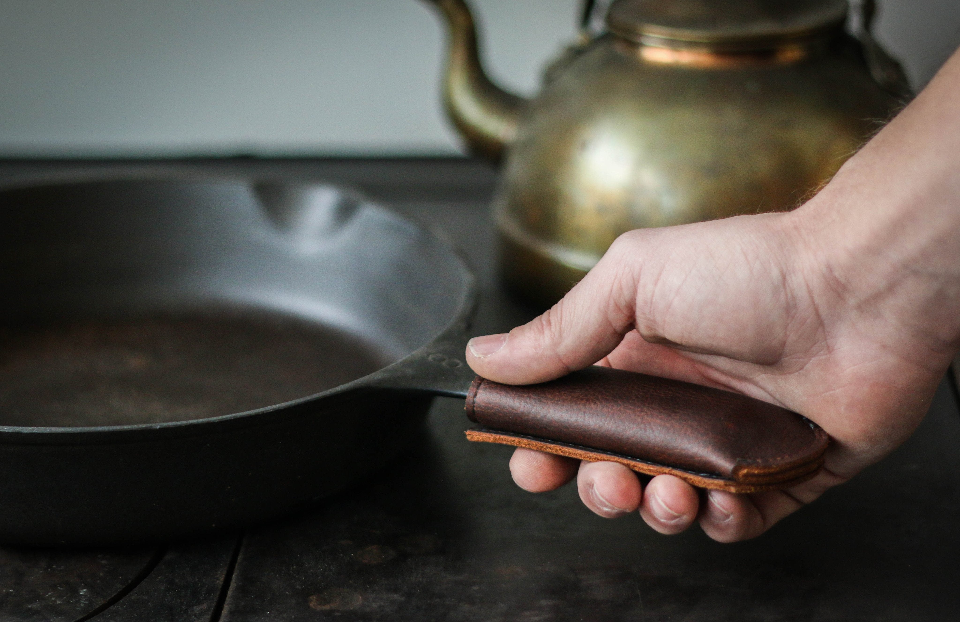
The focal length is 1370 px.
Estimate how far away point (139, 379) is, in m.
0.65
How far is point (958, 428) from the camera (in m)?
0.62
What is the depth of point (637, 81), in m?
0.65
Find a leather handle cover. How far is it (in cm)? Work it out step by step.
Location: (653, 427)
Edges: (468, 401), (826, 450)
Span in pixels = sqrt((826 - 468)^2 + (450 - 401)^2) = 361 px
Actual span ≈ 12.5 cm
Depth = focal length * actual span / span in pixels = 1370 * 12.5 / 361 = 47.4 cm
